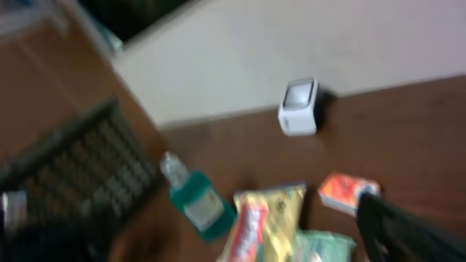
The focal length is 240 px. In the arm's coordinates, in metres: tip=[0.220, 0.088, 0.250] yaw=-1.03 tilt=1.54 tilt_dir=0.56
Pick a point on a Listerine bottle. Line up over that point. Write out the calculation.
Listerine bottle: pixel (196, 199)
Going straight down, the gripper lands: below the picture
Error right in the picture ~ -0.143 m
Error up in the picture ~ 0.224 m
Picture right, in the arm's axes = (cos(yaw), sin(yaw)) = (cos(-1.03), sin(-1.03)) = (0.515, -0.857)
Picture up, in the arm's axes = (-sin(yaw), cos(yaw)) = (0.857, 0.515)
Move = error right * picture right + error up * picture up = -0.143 * (0.515, -0.857) + 0.224 * (0.857, 0.515) = (0.118, 0.238) m
Target = tip + move = (0.220, 0.088) + (0.118, 0.238) = (0.338, 0.326) m
Distance to move = sqrt(0.118**2 + 0.238**2) = 0.266 m
Lined up before moving (within 0.02 m)? 0.266 >= 0.02, so no
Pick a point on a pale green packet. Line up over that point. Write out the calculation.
Pale green packet: pixel (321, 246)
Going straight down, the gripper lands: below the picture
Error right in the picture ~ 0.013 m
Error up in the picture ~ 0.129 m
Picture right, in the arm's axes = (cos(yaw), sin(yaw)) = (cos(-1.03), sin(-1.03)) = (0.515, -0.857)
Picture up, in the arm's axes = (-sin(yaw), cos(yaw)) = (0.857, 0.515)
Move = error right * picture right + error up * picture up = 0.013 * (0.515, -0.857) + 0.129 * (0.857, 0.515) = (0.117, 0.055) m
Target = tip + move = (0.220, 0.088) + (0.117, 0.055) = (0.337, 0.143) m
Distance to move = sqrt(0.117**2 + 0.055**2) = 0.129 m
Lined up before moving (within 0.02 m)? 0.129 >= 0.02, so no
